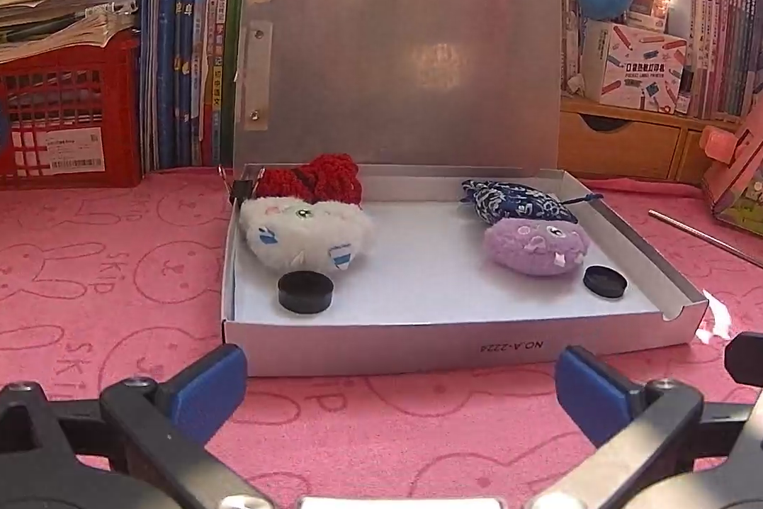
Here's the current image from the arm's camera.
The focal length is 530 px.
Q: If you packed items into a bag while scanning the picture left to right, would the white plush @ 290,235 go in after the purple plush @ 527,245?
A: No
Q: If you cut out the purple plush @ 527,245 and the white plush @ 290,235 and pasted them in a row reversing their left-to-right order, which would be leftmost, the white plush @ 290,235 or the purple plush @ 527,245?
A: The purple plush
